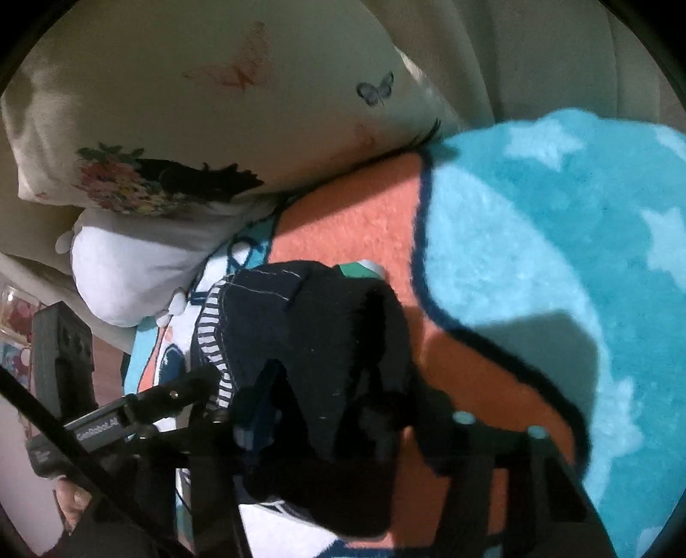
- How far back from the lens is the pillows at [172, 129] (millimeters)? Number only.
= 98
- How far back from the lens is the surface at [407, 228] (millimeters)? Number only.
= 146
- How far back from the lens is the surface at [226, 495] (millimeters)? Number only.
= 46
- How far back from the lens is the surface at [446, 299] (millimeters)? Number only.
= 123
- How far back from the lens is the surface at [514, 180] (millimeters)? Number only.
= 115
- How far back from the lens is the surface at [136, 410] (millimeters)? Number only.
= 92
